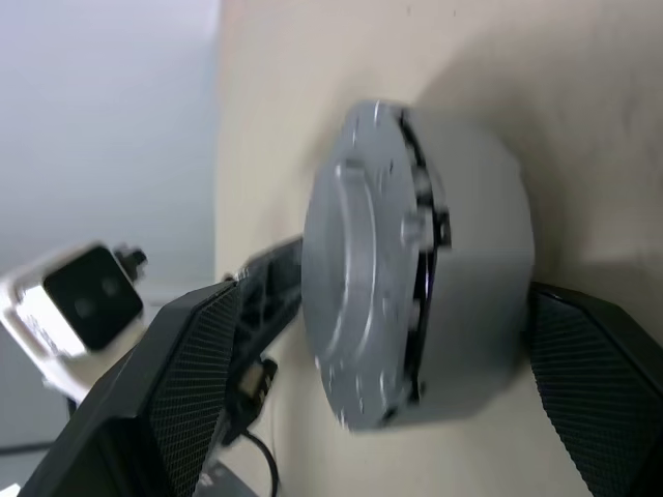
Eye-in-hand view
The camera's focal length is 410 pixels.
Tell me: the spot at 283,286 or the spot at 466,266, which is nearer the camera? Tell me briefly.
The spot at 466,266 sits closer.
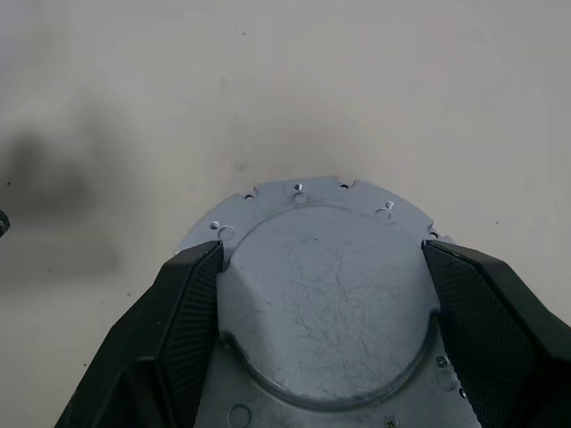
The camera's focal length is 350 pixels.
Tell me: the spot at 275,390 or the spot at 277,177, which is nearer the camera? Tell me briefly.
The spot at 275,390 sits closer.
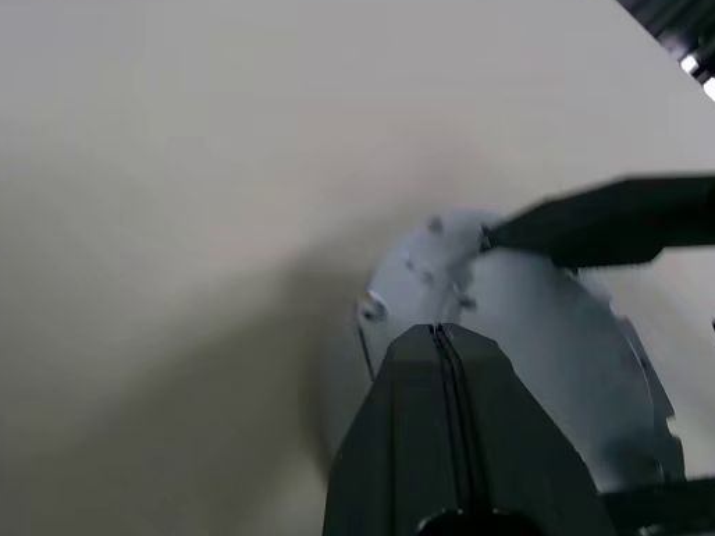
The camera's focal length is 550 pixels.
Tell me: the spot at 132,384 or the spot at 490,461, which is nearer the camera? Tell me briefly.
The spot at 490,461 sits closer.
